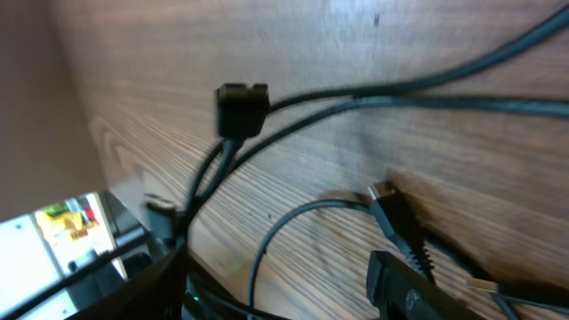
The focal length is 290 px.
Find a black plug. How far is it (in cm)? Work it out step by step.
Location: (244, 103)
Edge pixels: (218, 112), (267, 112)
Span in pixels = 267 − 218 = 49 px
Actual span ≈ 1.8 cm
Distance from the camera = focal length × actual span ÷ span in pixels = 290 × 1.8 ÷ 49 = 10.7 cm
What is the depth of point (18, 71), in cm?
60.6
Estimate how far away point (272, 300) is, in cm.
32.2
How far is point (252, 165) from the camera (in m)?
0.261
